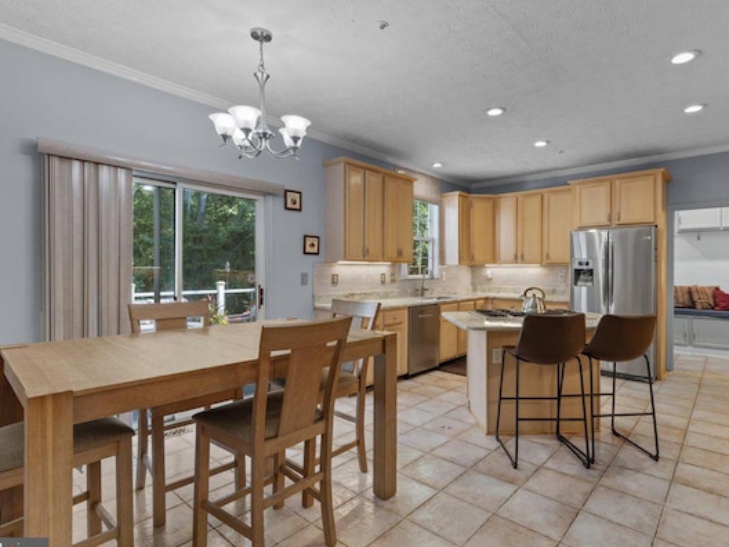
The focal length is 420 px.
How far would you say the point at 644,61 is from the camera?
2.70 meters

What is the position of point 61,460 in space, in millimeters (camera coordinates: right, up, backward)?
(-875, -544, -1287)

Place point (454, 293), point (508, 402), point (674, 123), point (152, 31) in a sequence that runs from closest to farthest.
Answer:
point (152, 31) → point (508, 402) → point (674, 123) → point (454, 293)

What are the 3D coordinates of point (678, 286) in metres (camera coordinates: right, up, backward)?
(5.15, -0.22, -6.50)

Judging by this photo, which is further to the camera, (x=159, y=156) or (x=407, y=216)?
(x=407, y=216)

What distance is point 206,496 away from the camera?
185cm

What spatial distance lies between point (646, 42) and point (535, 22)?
2.53 ft

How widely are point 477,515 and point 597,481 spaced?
2.74 ft

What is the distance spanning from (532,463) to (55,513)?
243 cm

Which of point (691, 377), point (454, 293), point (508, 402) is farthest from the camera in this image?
point (454, 293)

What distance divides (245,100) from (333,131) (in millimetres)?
1003

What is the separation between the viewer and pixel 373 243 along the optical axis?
4662mm

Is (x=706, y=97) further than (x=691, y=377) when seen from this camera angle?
No

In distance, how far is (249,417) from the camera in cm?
188

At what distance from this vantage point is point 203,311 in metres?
2.80

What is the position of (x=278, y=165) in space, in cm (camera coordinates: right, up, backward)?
(-81, 103, -405)

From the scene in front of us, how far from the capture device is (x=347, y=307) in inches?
115

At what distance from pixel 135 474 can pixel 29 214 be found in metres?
1.72

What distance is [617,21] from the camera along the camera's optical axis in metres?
2.29

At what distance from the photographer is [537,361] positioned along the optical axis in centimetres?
255

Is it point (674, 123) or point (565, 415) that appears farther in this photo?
point (674, 123)

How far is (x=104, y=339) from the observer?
2.21 meters

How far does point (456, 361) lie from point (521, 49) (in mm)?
3972
